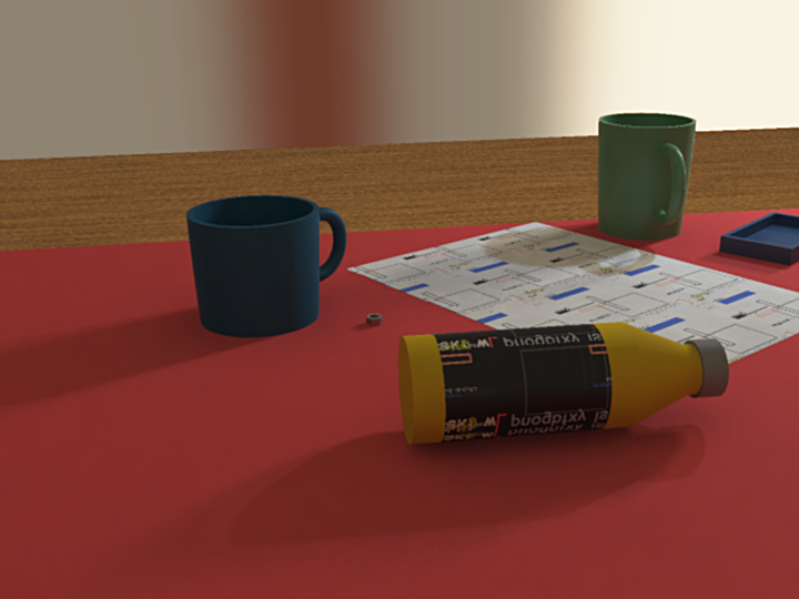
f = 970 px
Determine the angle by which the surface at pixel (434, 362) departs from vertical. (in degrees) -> 53
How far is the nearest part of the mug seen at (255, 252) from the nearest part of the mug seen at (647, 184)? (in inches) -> 10.0
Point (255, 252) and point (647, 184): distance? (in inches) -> 14.1
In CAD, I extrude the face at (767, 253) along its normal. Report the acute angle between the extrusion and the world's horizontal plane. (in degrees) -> 0
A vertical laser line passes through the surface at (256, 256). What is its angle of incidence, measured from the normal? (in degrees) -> 88
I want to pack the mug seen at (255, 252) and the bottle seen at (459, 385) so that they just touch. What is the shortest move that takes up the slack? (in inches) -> 5.4
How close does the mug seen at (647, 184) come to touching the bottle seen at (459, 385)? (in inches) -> 10.8
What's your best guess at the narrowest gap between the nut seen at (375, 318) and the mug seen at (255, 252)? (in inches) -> 1.4
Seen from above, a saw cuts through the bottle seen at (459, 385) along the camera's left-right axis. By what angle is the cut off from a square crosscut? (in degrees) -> 82
